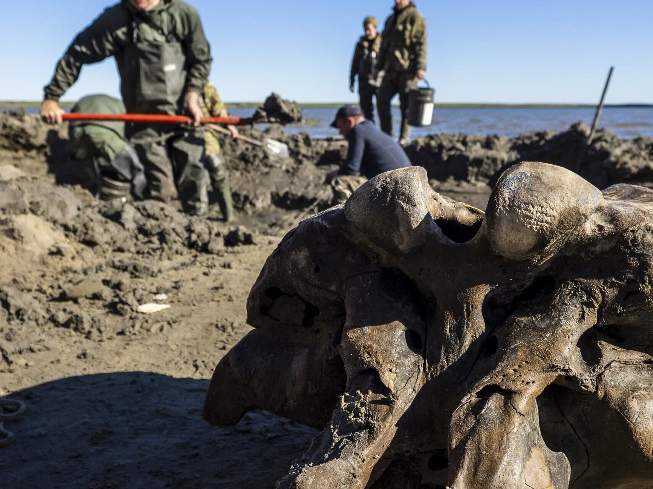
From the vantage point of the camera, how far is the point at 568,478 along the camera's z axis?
1911mm

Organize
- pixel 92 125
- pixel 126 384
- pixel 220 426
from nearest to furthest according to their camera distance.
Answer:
pixel 220 426 → pixel 126 384 → pixel 92 125

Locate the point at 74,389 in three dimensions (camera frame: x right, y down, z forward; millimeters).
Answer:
(-1358, 783, 3766)

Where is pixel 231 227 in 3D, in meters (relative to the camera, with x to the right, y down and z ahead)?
(-0.95, -0.16, 7.03)

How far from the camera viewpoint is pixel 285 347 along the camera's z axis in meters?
2.71

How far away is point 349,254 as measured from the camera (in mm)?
2428

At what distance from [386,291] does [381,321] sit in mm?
136

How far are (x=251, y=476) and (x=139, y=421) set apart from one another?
814 millimetres

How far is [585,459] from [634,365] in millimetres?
309

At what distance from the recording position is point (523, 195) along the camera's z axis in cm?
189

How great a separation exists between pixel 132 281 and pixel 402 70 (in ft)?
26.6

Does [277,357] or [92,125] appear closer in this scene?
[277,357]

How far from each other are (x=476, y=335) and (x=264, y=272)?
915mm

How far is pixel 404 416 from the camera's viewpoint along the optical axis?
201 centimetres

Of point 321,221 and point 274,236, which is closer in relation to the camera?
point 321,221

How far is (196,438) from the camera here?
10.4 feet

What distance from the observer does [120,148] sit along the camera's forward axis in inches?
360

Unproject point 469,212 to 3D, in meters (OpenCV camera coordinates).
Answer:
(0.49, -0.11, 2.36)

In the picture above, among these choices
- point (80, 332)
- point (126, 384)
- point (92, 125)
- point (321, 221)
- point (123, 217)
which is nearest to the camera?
point (321, 221)

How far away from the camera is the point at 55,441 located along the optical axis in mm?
3213

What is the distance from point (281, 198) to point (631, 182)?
19.0 ft

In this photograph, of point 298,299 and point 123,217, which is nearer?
point 298,299

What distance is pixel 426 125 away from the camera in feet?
36.2
